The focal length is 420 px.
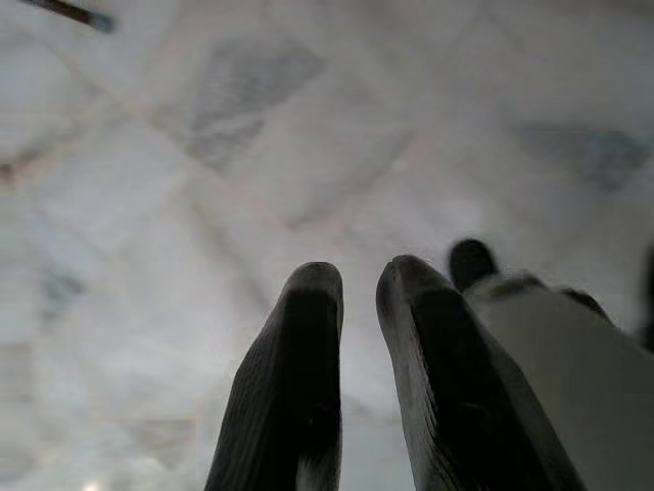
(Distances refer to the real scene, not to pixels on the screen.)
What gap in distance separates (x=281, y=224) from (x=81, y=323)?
44.9 centimetres

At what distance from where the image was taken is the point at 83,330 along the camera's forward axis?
77.6 centimetres

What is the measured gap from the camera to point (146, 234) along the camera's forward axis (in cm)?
75.0

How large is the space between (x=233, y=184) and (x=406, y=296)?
64.8 centimetres

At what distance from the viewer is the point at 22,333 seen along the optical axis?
798 millimetres

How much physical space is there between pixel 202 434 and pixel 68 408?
288 mm

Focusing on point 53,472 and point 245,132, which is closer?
point 245,132

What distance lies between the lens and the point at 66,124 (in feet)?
2.566

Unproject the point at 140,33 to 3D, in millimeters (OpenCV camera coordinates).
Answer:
(-352, -392, 758)

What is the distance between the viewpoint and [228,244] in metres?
0.693

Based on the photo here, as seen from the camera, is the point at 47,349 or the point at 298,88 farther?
the point at 47,349

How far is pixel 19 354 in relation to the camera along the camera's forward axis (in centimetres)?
80.0

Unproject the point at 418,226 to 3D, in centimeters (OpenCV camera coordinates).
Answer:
(13.4, -2.7, 62.5)

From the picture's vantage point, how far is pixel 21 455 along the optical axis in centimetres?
80.4

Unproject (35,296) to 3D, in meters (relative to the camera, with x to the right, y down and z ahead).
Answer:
(-0.573, 0.101, 0.793)

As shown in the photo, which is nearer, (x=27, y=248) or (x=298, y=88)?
(x=298, y=88)

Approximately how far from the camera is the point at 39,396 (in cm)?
79.4

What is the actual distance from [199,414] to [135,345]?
176 mm

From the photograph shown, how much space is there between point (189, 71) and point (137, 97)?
115mm

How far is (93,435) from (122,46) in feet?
2.409

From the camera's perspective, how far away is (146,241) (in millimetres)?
750
